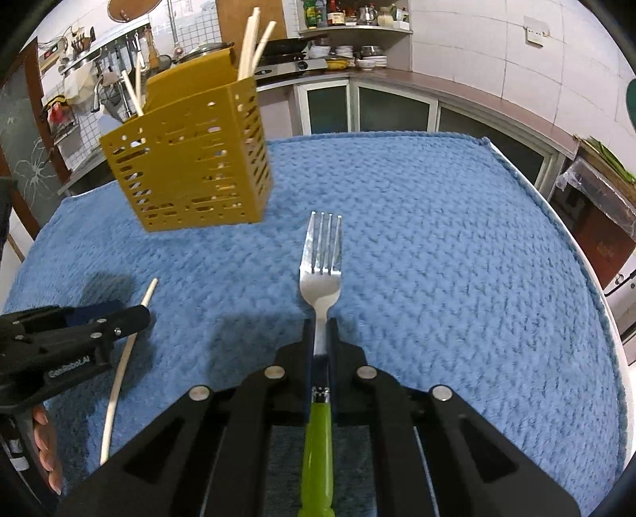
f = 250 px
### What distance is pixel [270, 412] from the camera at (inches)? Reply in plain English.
Pixel [270, 412] appears at a camera distance of 2.4 in.

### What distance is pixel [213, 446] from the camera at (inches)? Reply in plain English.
Pixel [213, 446] appears at a camera distance of 2.0 in.

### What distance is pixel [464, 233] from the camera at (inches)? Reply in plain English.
Pixel [464, 233] appears at a camera distance of 7.8 in.

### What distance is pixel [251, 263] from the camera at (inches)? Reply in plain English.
Pixel [251, 263] appears at a camera distance of 7.6 in.

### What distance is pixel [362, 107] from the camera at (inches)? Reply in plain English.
Pixel [362, 107] appears at a camera distance of 43.5 in.

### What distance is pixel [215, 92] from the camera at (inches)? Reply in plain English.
Pixel [215, 92] appears at a camera distance of 5.2 in.

